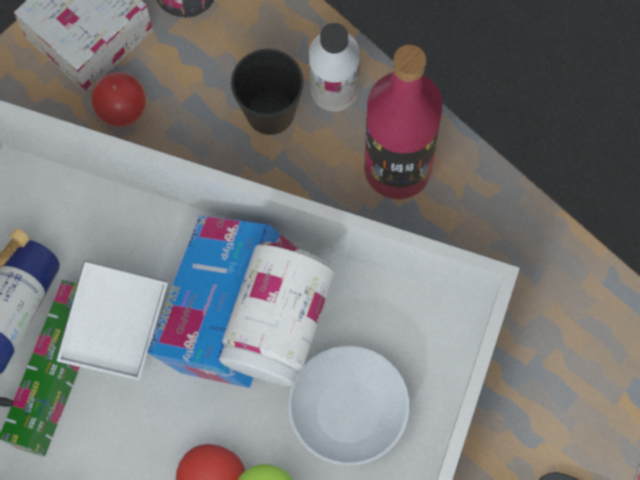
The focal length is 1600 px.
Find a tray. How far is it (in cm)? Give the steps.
Location: (111, 320)
Endpoints: (97, 369), (125, 270)
Size in the image = √((125 - 97)² + (369 - 270)²) = 103 px
Real size ≈ 11.2 cm
Distance from the camera = focal length · real size / size in the image = 1600 · 11.2 / 103 = 174.0 cm
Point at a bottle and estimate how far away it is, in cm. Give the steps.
Location: (402, 127)
Endpoints: (366, 119), (439, 124)
Size in the image = √((439 - 366)² + (124 - 119)²) = 73 px
Real size ≈ 7.3 cm
Distance from the camera = focal length · real size / size in the image = 1600 · 7.3 / 73 = 160.0 cm
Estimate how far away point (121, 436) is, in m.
1.701
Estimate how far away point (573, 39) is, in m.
2.681
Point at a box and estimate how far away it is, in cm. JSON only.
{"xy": [84, 34], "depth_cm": 176.3}
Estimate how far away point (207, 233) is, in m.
1.698
